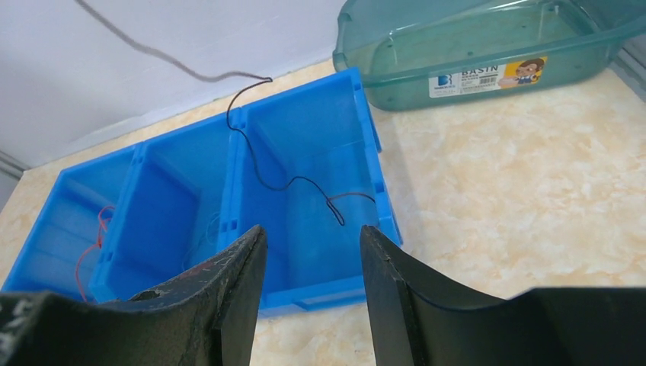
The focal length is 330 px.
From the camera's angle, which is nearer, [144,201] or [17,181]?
[144,201]

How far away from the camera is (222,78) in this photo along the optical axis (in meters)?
0.648

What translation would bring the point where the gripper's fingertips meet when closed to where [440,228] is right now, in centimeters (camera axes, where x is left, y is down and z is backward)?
(-13.2, 2.6, -20.9)

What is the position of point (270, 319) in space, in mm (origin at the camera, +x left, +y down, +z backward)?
(59, 150, -367)

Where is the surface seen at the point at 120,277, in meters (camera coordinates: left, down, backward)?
(0.215, 0.097, -0.346)

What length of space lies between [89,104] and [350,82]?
0.595 m

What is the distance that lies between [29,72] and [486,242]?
81.0 cm

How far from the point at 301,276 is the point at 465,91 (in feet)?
0.993

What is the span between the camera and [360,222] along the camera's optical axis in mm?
392

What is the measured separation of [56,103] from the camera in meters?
0.664

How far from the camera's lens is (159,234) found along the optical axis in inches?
16.34

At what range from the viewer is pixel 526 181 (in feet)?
1.160

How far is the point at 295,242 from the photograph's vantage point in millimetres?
406

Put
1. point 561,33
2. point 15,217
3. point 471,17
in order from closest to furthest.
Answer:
point 561,33, point 471,17, point 15,217

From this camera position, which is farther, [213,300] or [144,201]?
[144,201]

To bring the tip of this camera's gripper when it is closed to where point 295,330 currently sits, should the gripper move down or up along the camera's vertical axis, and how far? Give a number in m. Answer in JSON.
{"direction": "down", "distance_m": 0.135}

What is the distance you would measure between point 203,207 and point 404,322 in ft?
1.525

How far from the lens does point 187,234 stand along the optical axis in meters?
0.465

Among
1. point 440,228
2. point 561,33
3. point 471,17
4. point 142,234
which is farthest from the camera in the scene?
point 471,17

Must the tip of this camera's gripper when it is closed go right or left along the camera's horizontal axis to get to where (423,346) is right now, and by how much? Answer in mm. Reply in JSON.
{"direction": "right", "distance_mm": 24}

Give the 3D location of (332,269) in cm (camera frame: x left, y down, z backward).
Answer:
(-1.0, 9.5, -37.2)

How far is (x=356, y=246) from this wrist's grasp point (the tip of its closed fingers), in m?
0.237

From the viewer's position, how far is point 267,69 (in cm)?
64.0

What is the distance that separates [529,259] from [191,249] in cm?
40.7

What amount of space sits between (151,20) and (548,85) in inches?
23.86

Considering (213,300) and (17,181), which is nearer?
(213,300)

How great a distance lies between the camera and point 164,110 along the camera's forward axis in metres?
0.690
